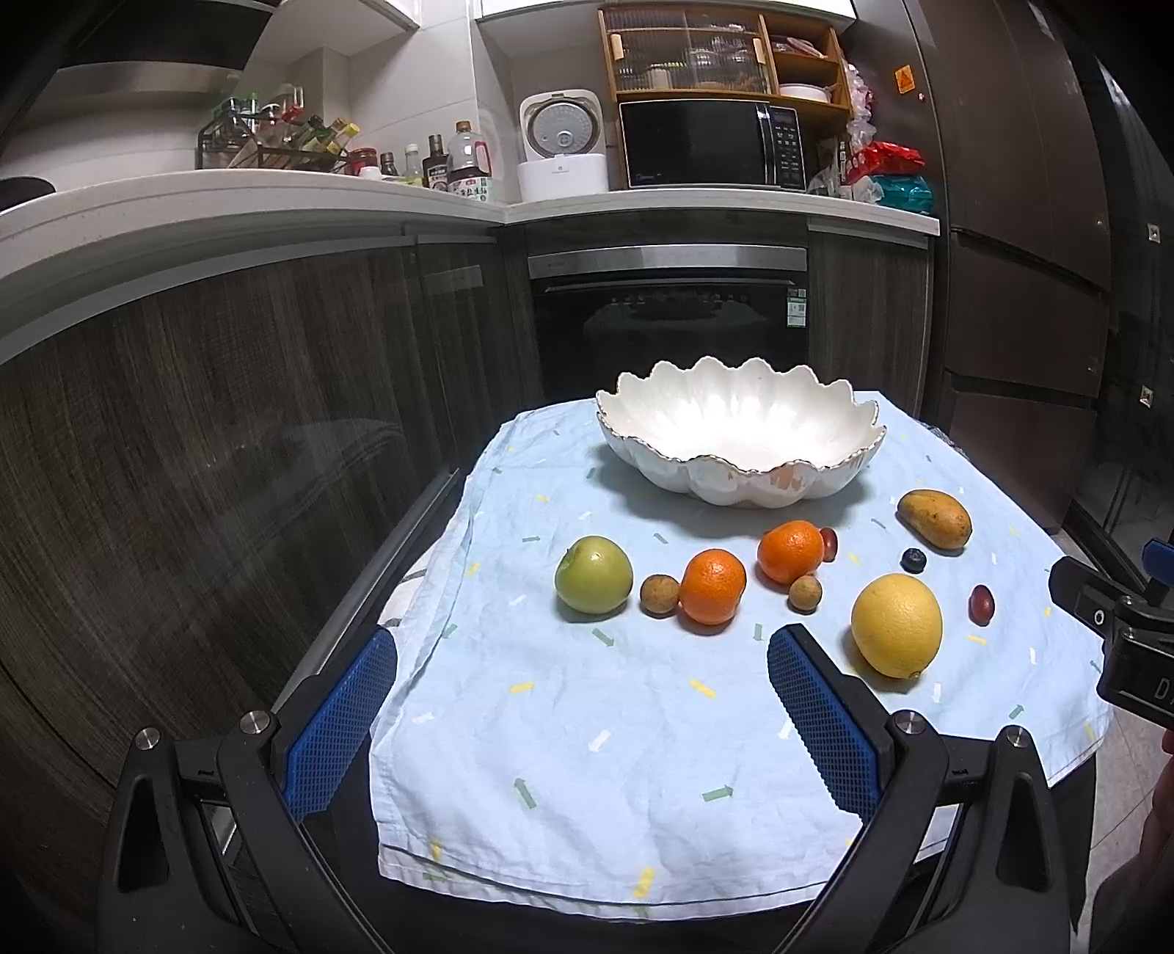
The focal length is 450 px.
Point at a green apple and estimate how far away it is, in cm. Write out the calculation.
Location: (593, 577)
Endpoints: (573, 608), (616, 544)
Size in the image = √((616 - 573)² + (608 - 544)²) = 77 px
Real size ≈ 4.7 cm
Distance from the camera = focal length × real size / size in the image = 450 × 4.7 / 77 = 27.5 cm
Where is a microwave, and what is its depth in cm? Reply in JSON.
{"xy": [698, 140], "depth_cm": 79.0}
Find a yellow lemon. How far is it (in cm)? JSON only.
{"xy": [894, 610], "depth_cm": 19.0}
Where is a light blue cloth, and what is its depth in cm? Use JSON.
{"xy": [621, 766], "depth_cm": 18.7}
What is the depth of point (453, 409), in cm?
63.0
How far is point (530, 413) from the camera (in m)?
0.60
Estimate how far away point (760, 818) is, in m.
0.15
